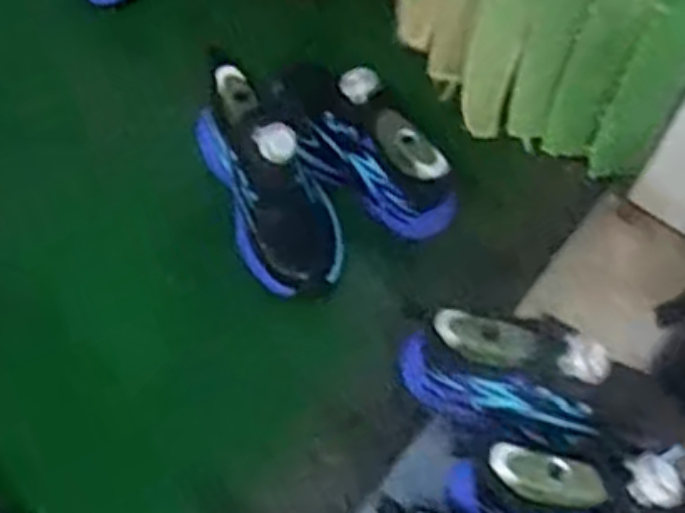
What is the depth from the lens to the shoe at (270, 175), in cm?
79.2
